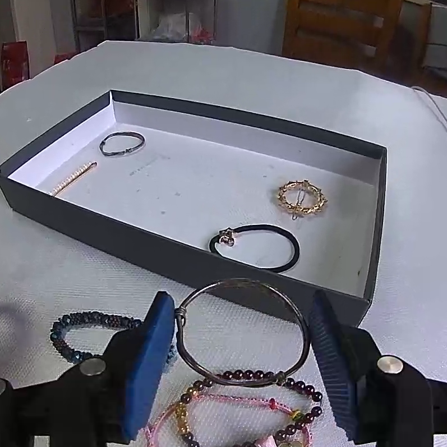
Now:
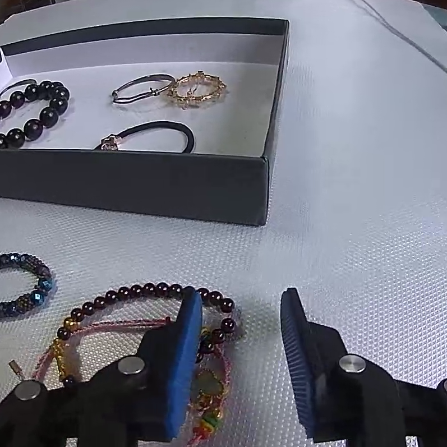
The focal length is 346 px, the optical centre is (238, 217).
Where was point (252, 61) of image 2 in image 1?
[350, 176]
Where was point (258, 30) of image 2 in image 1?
[359, 150]
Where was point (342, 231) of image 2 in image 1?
[403, 351]
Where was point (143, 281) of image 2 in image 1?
[255, 368]
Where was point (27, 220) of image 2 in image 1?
[145, 289]
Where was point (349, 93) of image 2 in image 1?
[423, 223]
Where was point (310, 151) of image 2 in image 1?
[388, 278]
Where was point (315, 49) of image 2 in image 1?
[399, 168]
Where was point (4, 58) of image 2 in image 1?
[112, 103]
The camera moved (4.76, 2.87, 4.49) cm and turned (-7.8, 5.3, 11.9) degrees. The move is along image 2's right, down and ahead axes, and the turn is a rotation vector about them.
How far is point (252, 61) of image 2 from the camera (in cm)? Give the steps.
In image 1: (350, 176)
Lens distortion: too large to triangulate
Estimated depth: about 26.1 cm
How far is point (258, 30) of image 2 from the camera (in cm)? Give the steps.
In image 1: (359, 150)
Lens distortion: too large to triangulate
Estimated depth: about 24.0 cm
